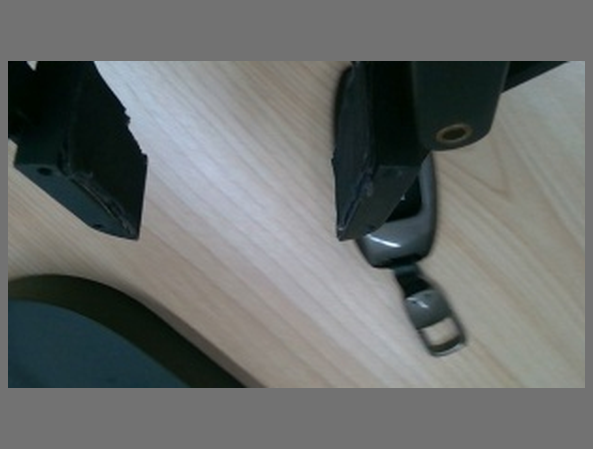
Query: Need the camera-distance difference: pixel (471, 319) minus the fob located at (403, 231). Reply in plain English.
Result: It's 4 centimetres farther away.
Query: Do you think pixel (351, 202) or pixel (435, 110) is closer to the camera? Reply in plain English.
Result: Pixel (435, 110), by the look of it.
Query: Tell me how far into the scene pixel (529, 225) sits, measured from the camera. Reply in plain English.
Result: Close to 20 centimetres.
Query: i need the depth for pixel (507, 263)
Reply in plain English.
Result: I'd estimate 21 centimetres.
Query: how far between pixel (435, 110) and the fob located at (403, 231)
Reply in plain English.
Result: It's about 12 centimetres.
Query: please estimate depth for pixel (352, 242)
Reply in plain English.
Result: That's 20 centimetres.
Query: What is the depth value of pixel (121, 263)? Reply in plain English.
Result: 20 centimetres from the camera.
